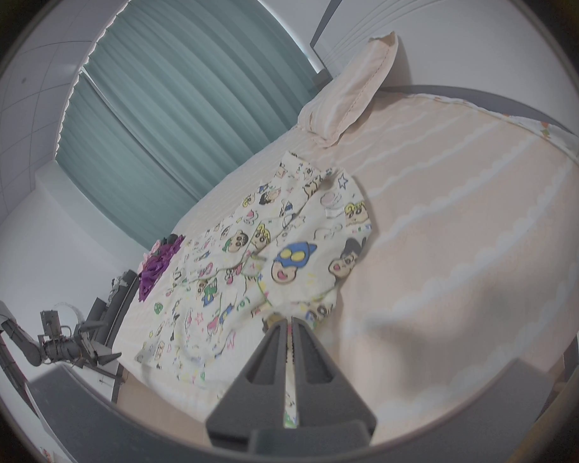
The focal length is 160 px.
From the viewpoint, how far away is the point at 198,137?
1337 millimetres

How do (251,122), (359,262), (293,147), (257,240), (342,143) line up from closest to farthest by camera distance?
(359,262) → (257,240) → (342,143) → (293,147) → (251,122)

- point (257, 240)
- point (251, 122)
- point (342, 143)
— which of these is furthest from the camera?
point (251, 122)

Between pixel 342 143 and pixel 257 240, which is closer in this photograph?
pixel 257 240

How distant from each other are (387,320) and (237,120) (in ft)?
5.556

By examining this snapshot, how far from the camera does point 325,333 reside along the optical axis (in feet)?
0.447

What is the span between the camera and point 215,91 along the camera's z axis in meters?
1.098

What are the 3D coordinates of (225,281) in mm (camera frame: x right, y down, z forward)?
(-113, 88, 269)

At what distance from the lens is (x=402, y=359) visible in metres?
0.087

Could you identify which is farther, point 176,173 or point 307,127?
point 176,173

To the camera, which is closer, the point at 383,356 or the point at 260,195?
the point at 383,356

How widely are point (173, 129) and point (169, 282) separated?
1.596 metres

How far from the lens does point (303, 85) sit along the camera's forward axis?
1191 millimetres

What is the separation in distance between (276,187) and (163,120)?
1743 millimetres

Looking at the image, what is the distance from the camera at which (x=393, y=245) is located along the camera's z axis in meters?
0.151

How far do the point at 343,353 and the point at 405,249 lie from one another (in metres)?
0.112

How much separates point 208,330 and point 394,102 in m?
0.755

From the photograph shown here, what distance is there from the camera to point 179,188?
1.624 metres

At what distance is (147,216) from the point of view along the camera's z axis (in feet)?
5.805

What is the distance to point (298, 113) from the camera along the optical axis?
4.410 ft

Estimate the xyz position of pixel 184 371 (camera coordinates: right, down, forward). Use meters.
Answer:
(-0.172, 0.228, 0.184)

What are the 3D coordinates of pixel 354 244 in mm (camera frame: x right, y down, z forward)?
(67, 13, 161)

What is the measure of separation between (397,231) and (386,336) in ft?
0.348
